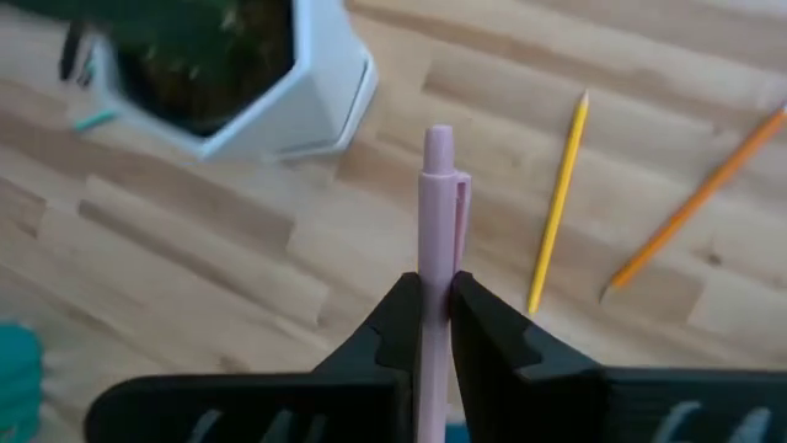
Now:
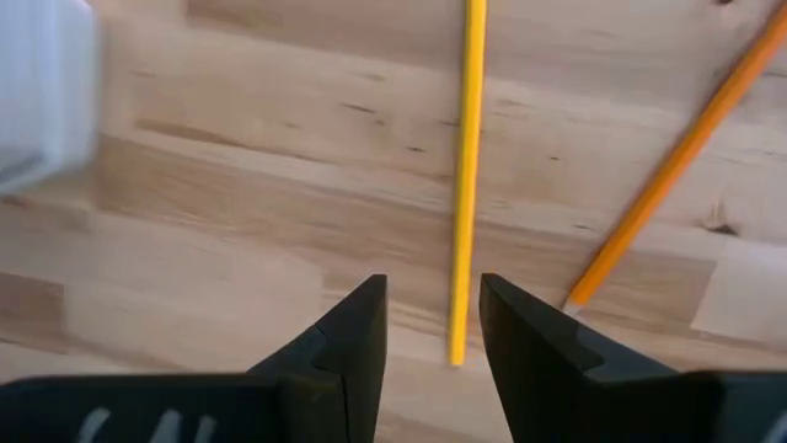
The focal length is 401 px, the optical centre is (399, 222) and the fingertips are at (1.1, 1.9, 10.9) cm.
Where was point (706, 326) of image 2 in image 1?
[696, 322]
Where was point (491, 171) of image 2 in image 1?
[574, 198]
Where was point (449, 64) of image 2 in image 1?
[560, 133]
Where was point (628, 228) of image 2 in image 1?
[651, 246]
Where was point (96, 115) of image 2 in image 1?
[359, 127]
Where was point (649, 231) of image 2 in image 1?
[664, 253]
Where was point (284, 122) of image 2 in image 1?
[464, 149]
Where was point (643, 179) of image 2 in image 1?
[663, 219]
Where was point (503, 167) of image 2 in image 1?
[582, 197]
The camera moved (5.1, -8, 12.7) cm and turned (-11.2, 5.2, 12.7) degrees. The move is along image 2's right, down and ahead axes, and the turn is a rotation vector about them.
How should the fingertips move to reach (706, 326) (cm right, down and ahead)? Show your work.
Same point in image 1: (696, 322)
Lens distortion: small
Without the rotation = (696, 322) rotated by (11.2, -5.2, -12.7) degrees = (645, 180)
Disparity in y = 180 − 326 = -146 px
Pixels from centre = 180 − 222 = -42 px
Depth = (focal length × move down − pixels from centre × move ahead) / disparity = (401 × (-8) − (-42) × 12.7) / (-146) = (-3208 − (-533.4)) / (-146) = -2674.6 / (-146) = 18.3 cm
Right of the camera ≈ 14.2 cm
Down from the camera ≈ 4.9 cm
From the fingertips = (right, down, depth) − fingertips = (14.2, 4.9, 18.3) − (1.1, 1.9, 10.9) = (13.1, 3.0, 7.4) cm
Between the fingers? no
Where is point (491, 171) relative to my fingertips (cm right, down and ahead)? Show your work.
Same point in image 1: (574, 198)
Lens distortion: small
Without the rotation = (574, 198) rotated by (11.2, -5.2, -12.7) degrees = (520, 85)
Disparity in y = 85 − 171 = -86 px
Pixels from centre = 85 − 222 = -137 px
Depth = (focal length × move down − pixels from centre × move ahead) / disparity = (401 × (-8) − (-137) × 12.7) / (-86) = (-3208 − (-1739.9)) / (-86) = -1468.1 / (-86) = 17.1 cm
Right of the camera = (x − centre x) × depth / focal length = (491 − 399) × 17.1 / 401 = 3.9 cm
Down from the camera = (y − centre y) × depth / focal length = (171 − 222) × 17.1 / 401 = -2.2 cm
From the fingertips = (right, down, depth) − fingertips = (3.9, -2.2, 17.1) − (1.1, 1.9, 10.9) = (2.8, -4.1, 6.2) cm
Between the fingers? no
